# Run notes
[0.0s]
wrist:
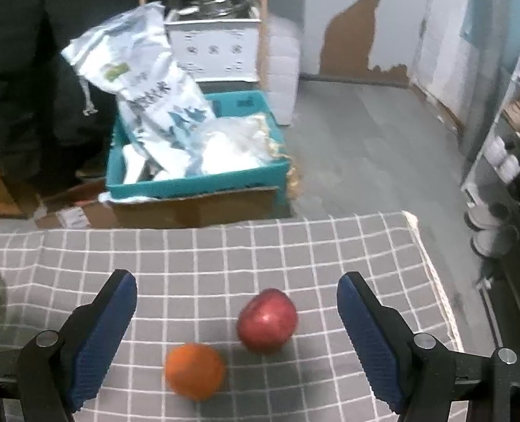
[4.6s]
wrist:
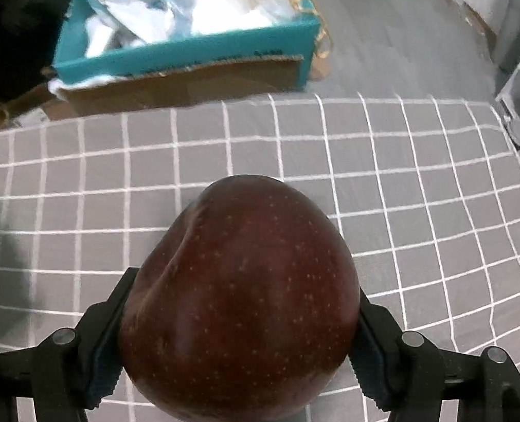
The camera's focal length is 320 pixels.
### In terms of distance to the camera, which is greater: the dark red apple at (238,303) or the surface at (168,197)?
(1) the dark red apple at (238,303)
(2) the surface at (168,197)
2

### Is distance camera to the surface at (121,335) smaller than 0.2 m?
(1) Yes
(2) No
1

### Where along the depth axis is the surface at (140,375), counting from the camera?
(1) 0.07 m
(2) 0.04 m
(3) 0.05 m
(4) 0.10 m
1

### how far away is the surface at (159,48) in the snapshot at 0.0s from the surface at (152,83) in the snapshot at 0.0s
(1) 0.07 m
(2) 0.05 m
1

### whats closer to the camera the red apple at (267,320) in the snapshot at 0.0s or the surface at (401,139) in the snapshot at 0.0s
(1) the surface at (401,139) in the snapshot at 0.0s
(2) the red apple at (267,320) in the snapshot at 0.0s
2

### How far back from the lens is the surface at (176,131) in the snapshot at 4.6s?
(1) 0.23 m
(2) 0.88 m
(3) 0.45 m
1

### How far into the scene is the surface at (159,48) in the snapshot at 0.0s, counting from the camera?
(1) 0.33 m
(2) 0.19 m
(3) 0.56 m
3

